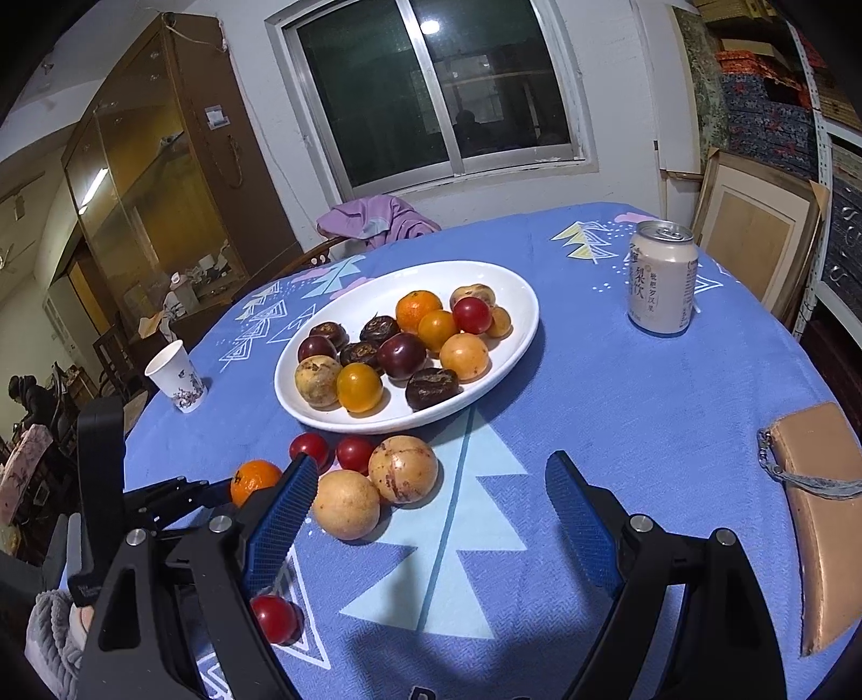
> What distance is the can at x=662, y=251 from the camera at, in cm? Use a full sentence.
Relative to the camera, the can at x=662, y=251 sits at a depth of 20.2 cm.
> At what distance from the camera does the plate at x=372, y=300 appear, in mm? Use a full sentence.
The z-distance from the camera to the plate at x=372, y=300 is 398 mm.
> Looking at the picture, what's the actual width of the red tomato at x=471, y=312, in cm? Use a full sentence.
The red tomato at x=471, y=312 is approximately 3.3 cm in width.
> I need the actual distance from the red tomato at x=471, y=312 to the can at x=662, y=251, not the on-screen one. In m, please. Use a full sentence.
From the red tomato at x=471, y=312 to the can at x=662, y=251 it is 0.166 m.
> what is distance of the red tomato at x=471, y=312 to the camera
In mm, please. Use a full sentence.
The z-distance from the camera to the red tomato at x=471, y=312 is 263 mm.
